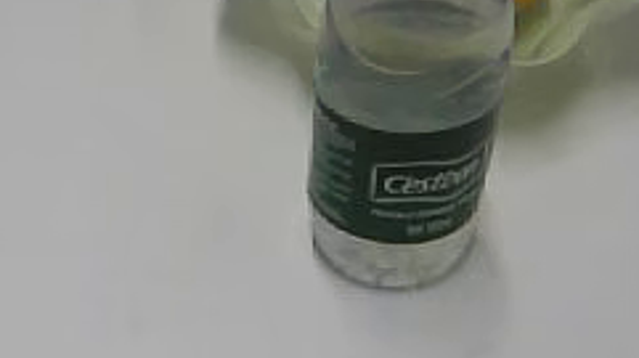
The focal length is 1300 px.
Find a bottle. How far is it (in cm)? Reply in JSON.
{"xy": [412, 72], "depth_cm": 40.0}
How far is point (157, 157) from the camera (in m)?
0.515
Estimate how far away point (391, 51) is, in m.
0.397
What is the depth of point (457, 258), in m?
0.473
